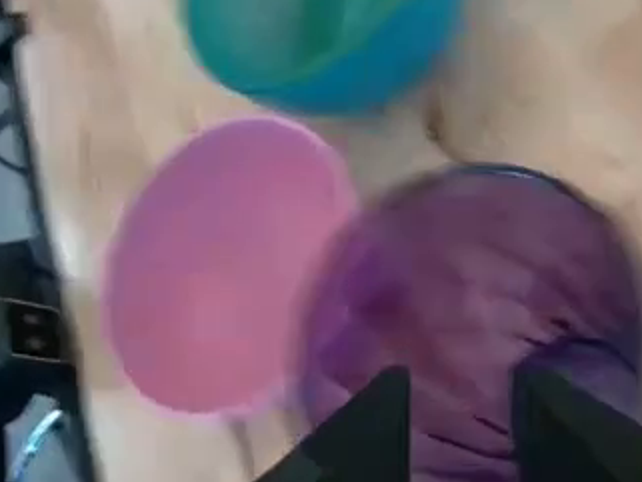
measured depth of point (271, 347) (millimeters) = 354
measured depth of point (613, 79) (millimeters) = 312
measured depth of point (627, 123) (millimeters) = 300
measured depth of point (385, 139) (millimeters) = 377
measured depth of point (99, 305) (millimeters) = 463
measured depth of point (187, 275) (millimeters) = 373
